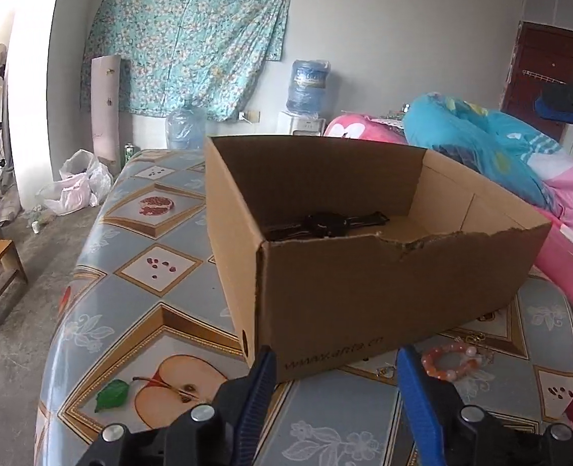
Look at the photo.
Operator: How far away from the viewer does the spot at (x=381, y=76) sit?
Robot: around 2.189 metres
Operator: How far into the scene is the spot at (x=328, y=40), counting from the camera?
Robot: around 1.972 metres
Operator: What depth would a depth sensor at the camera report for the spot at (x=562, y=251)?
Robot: around 0.367 metres
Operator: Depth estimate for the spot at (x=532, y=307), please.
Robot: around 0.277 metres
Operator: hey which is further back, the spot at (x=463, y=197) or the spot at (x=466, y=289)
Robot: the spot at (x=463, y=197)
